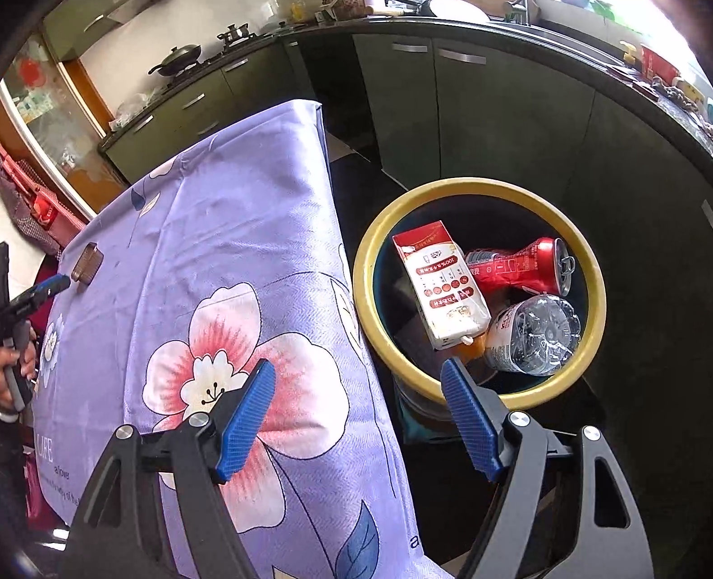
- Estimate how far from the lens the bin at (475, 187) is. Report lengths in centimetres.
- 26.1 centimetres
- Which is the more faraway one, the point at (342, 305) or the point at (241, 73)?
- The point at (241, 73)
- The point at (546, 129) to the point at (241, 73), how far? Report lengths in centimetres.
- 163.1 centimetres
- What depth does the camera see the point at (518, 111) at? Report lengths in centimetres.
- 39.7 centimetres
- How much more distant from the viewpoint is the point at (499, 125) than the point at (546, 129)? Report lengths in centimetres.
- 10.6 centimetres
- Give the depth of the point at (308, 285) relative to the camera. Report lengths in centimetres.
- 18.2 centimetres
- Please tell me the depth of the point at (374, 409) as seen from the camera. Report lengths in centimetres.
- 16.7 centimetres
